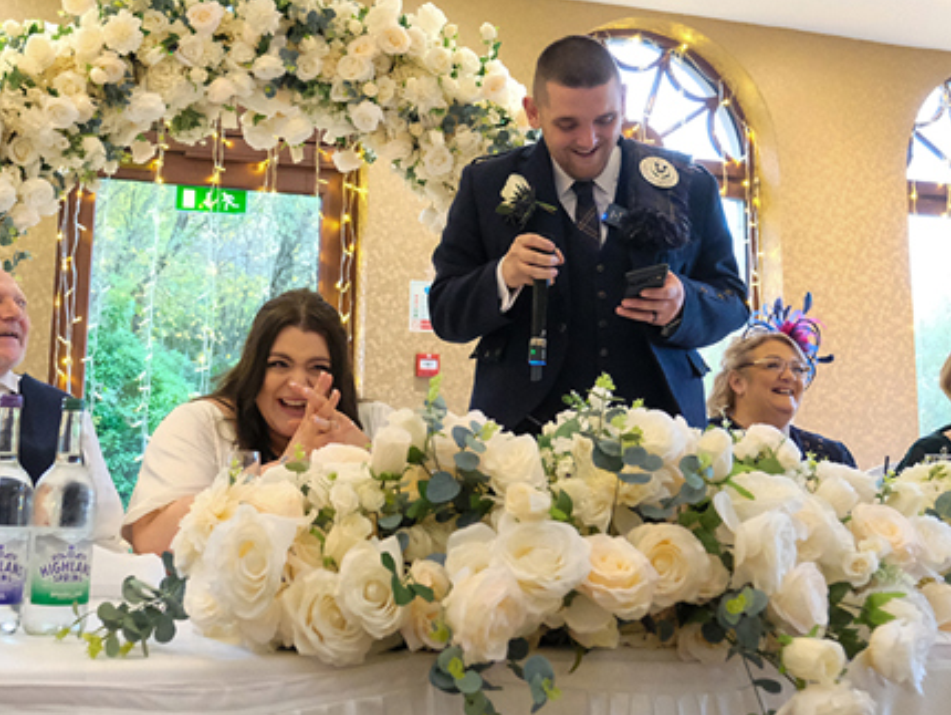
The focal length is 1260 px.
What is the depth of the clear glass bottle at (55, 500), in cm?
125.8
